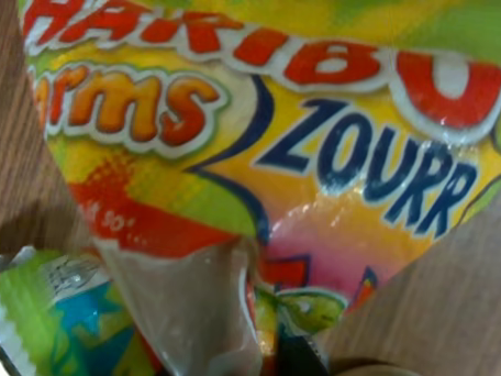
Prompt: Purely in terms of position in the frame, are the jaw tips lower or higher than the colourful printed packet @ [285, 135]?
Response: In the frame, the jaw tips appear lower than the colourful printed packet @ [285, 135].

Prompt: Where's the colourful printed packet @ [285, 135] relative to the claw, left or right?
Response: From what I can see, right.

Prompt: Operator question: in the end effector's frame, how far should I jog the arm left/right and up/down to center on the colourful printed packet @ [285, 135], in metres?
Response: The gripper should go 0.014 metres to the right and 0.039 metres up.

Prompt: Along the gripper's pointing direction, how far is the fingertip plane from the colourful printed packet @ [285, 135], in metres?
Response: 0.048 metres along the approach axis.

